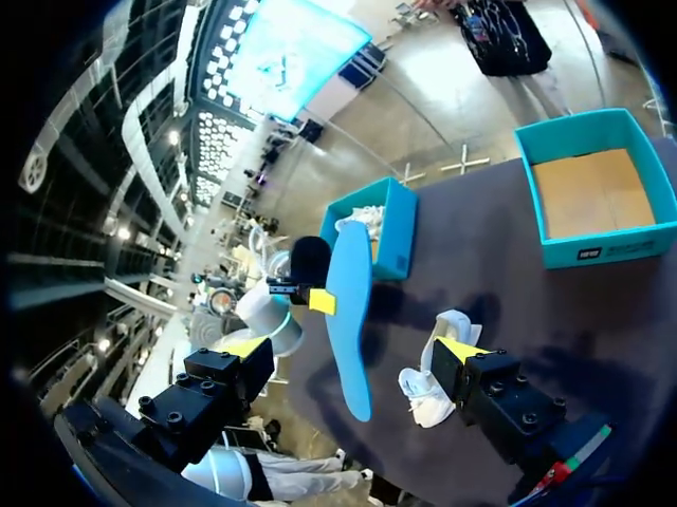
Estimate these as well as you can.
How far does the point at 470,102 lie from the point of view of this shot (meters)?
~1.638 meters
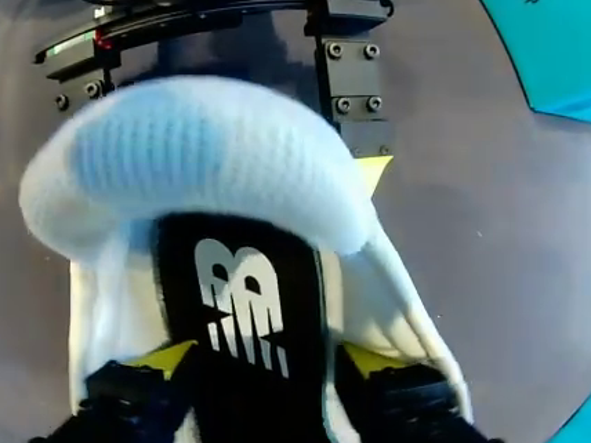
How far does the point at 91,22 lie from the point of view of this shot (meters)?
~0.066 meters
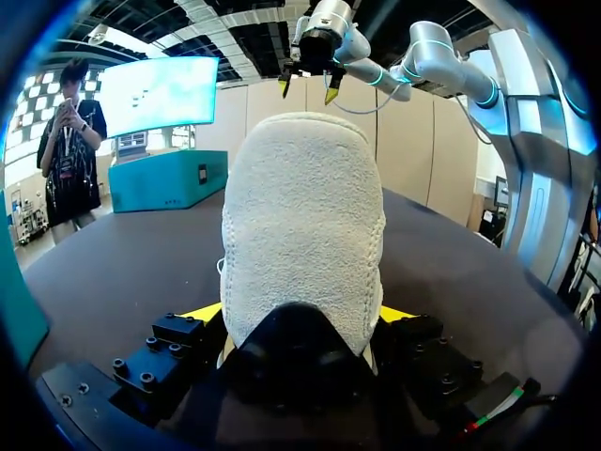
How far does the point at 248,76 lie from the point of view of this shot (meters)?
~4.401 meters
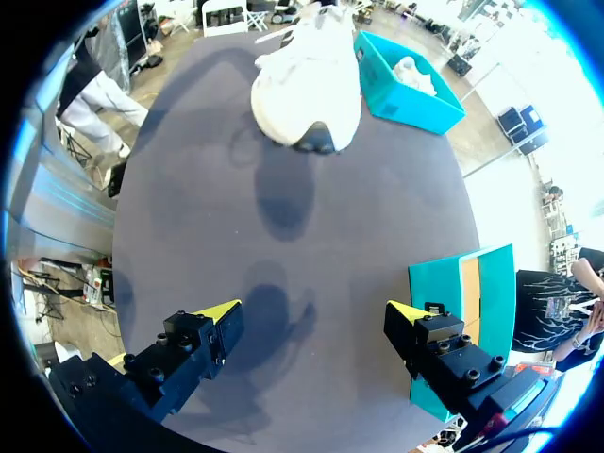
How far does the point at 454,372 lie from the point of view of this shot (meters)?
~0.039 meters
